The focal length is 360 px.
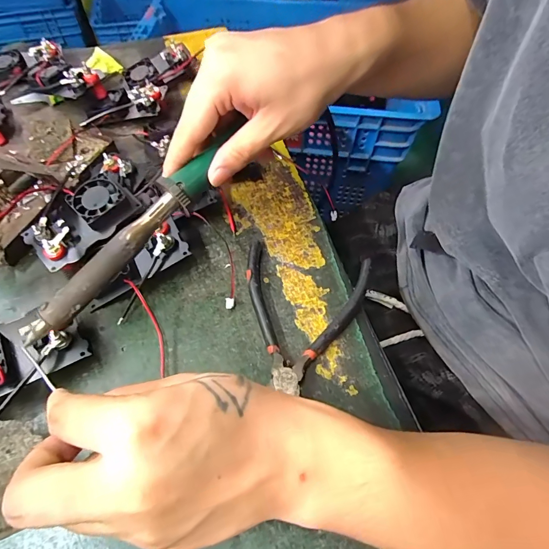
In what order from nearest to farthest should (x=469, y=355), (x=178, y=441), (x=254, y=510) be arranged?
(x=178, y=441)
(x=254, y=510)
(x=469, y=355)

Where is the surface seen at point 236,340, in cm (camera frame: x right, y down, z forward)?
(-3.0, 5.3, 28.4)

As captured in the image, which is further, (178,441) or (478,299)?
(478,299)

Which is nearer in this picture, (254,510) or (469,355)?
(254,510)

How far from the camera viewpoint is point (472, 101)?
27.8 cm

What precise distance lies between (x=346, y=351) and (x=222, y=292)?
4.40 inches

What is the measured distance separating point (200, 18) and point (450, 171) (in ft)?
2.64

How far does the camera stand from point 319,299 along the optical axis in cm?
30.5

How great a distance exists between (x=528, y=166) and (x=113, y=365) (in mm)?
305

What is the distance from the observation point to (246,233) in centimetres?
34.0

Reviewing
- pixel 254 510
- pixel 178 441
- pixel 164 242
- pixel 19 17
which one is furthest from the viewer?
pixel 19 17

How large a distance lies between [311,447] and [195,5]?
978mm

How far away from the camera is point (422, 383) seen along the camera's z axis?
35.5 cm

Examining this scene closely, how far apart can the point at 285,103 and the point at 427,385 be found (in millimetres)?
281

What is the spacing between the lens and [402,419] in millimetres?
256

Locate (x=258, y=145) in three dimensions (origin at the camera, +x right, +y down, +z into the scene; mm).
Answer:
(-12, -89, 255)

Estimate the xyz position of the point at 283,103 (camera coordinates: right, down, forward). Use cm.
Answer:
(0.5, -10.7, 23.5)

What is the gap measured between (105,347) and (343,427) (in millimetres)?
193

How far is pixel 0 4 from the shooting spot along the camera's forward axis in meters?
1.30

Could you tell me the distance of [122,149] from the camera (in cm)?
39.5

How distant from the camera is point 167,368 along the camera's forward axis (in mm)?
270

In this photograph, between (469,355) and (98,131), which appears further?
(98,131)

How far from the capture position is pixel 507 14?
237 millimetres
